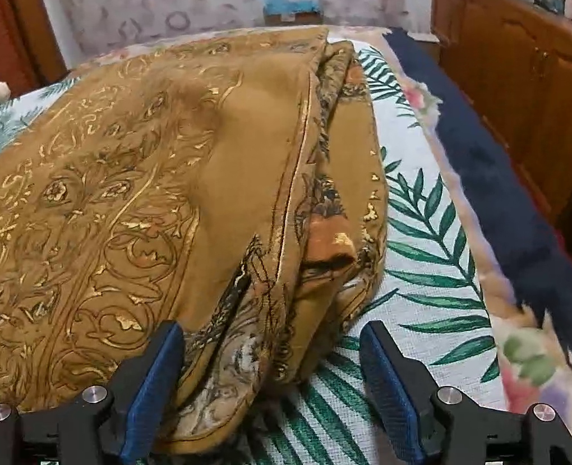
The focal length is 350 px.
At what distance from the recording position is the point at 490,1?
1073 mm

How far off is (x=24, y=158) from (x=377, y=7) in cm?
210.0

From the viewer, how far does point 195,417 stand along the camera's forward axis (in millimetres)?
88

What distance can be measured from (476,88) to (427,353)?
1.76 meters

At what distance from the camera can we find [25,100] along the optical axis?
0.37 meters

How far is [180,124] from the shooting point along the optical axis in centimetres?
18.4

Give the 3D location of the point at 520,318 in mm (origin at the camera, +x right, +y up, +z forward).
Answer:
(307, -109, 367)

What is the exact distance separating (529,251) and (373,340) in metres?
0.49

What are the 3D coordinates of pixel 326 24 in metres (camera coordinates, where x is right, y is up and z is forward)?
(0.249, 1.228, 1.781)

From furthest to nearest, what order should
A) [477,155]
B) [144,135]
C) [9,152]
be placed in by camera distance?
[477,155] → [9,152] → [144,135]

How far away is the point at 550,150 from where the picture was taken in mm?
931

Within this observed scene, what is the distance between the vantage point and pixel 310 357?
0.12 meters

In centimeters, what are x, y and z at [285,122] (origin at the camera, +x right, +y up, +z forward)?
(0.0, 4.6, 14.0)

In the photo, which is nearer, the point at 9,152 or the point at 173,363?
the point at 173,363

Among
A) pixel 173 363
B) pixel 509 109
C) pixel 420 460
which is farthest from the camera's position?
pixel 509 109

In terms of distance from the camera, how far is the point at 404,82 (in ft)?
2.77

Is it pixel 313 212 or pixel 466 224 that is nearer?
pixel 313 212

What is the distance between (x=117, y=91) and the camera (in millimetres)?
263

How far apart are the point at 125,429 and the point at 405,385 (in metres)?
0.07

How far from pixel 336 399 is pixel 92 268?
0.344 feet

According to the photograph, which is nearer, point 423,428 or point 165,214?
point 423,428

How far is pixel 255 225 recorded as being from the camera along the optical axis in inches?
4.28

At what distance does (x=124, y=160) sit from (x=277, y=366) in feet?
0.47
